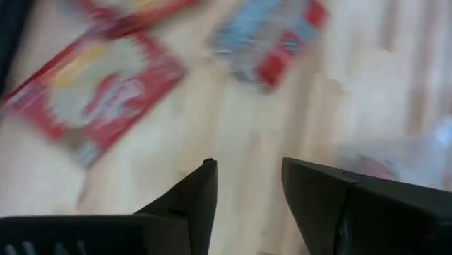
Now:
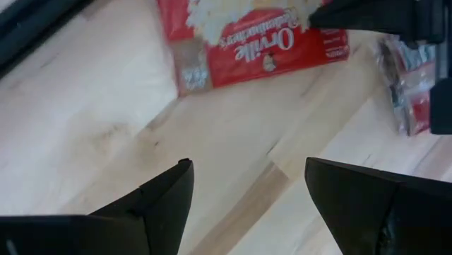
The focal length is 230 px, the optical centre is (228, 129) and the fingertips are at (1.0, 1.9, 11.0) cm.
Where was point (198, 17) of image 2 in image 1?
[64, 112]
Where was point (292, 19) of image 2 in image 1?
[131, 73]
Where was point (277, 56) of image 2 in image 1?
[137, 101]
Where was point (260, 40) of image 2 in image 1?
[118, 98]
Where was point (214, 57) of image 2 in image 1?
[92, 131]
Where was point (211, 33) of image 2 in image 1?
[79, 117]
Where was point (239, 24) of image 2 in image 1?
[97, 98]
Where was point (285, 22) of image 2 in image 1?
[128, 76]
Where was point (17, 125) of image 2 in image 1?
out of view
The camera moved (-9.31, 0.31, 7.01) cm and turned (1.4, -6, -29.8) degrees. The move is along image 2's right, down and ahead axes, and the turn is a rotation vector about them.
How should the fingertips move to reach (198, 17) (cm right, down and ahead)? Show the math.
Match in image 1: (64, 112)
Lens distortion: small
Without the rotation = (64, 112) rotated by (-1.4, 6, 29.8) degrees = (124, 50)
Parallax in x = 124 - 198 = -74 px
Pixels from centre = 124 - 228 = -104 px
Depth = (focal length * move right - pixels from centre * move ahead) / parallax = (230 * (-9.31) - (-104) * 7.01) / (-74) = (-2141.3 - (-729.04)) / (-74) = -1412.26 / (-74) = 19.1 cm
Right of the camera = (x - centre x) * depth / focal length = (198 - 228) * 19.1 / 230 = -2.5 cm
Down from the camera = (y - centre y) * depth / focal length = (17 - 129) * 19.1 / 230 = -9.3 cm
From the fingertips = (right, down, depth) - fingertips = (-2.5, -9.3, 19.1) - (1.0, 1.9, 11.0) = (-3.5, -11.2, 8.1) cm
Would closing now pinch that exact spot? no
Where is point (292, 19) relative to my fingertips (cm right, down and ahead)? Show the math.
Match in image 1: (131, 73)
Lens distortion: small
Without the rotation = (131, 73) rotated by (-1.4, 6, 29.8) degrees = (195, 47)
Parallax in x = 195 - 292 = -97 px
Pixels from centre = 195 - 228 = -33 px
Depth = (focal length * move right - pixels from centre * move ahead) / parallax = (230 * (-9.31) - (-33) * 7.01) / (-97) = (-2141.3 - (-231.33)) / (-97) = -1909.97 / (-97) = 19.7 cm
Right of the camera = (x - centre x) * depth / focal length = (292 - 228) * 19.7 / 230 = 5.5 cm
Down from the camera = (y - centre y) * depth / focal length = (19 - 129) * 19.7 / 230 = -9.4 cm
From the fingertips = (right, down, depth) - fingertips = (5.5, -9.4, 19.7) - (1.0, 1.9, 11.0) = (4.5, -11.3, 8.7) cm
Would closing now pinch that exact spot? no
